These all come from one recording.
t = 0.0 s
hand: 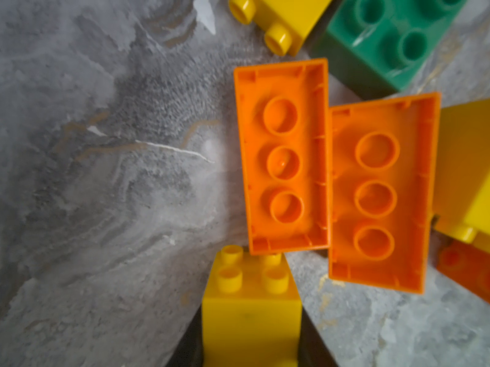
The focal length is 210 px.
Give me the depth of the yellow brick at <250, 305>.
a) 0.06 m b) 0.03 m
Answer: a
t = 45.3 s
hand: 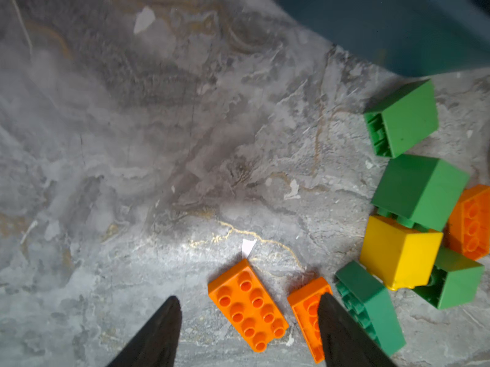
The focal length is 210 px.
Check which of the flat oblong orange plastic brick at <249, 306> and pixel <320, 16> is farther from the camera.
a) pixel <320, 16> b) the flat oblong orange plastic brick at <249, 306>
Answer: b
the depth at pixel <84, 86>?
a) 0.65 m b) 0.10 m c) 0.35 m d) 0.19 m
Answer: b
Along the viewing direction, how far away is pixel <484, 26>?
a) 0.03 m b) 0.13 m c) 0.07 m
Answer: c
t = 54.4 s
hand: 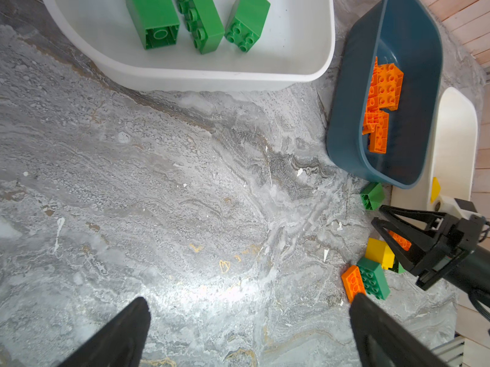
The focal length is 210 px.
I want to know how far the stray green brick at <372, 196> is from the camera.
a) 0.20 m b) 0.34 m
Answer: b
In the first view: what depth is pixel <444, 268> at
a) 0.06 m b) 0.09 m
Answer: b
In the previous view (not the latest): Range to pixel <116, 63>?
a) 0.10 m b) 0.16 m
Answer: a
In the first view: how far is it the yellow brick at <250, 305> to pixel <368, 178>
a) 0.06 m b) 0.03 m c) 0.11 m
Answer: a
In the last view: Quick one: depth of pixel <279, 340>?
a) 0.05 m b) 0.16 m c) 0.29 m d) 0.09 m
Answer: c
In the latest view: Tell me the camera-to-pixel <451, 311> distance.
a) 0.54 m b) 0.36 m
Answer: a
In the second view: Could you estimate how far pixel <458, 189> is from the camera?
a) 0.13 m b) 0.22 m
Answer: a
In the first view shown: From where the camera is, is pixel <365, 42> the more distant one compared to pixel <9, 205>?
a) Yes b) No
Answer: b
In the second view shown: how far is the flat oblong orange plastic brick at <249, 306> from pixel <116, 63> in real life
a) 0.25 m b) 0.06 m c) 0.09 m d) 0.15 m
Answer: d
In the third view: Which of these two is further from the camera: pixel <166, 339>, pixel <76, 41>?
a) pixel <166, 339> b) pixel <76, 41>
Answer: a
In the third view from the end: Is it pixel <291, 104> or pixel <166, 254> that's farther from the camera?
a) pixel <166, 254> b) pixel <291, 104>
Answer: a
